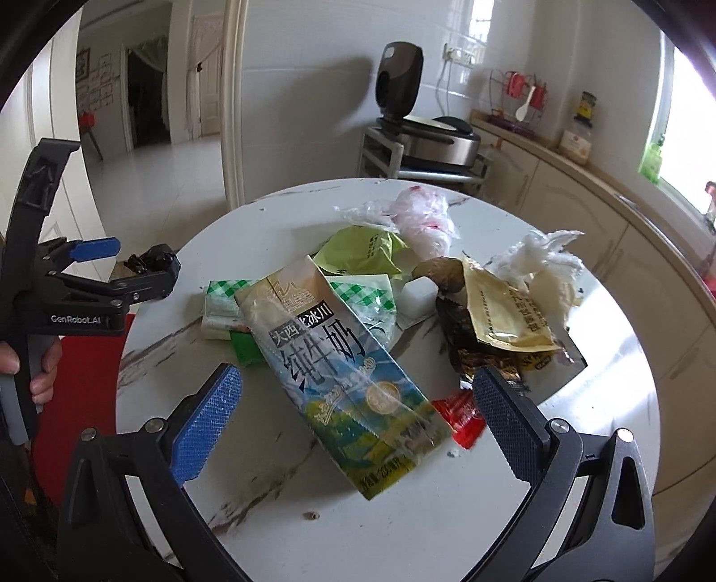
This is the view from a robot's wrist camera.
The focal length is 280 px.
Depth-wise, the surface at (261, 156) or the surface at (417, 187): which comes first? The surface at (417, 187)
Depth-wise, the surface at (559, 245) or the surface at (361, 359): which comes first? The surface at (361, 359)
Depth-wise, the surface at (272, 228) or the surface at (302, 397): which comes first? The surface at (302, 397)
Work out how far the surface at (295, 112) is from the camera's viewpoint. Around 79.0 centimeters
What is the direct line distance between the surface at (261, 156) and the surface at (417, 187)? Around 80.0 centimeters
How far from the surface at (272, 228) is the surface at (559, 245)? Around 26.0 centimeters
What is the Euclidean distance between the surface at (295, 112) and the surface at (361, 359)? Around 94.4 centimeters
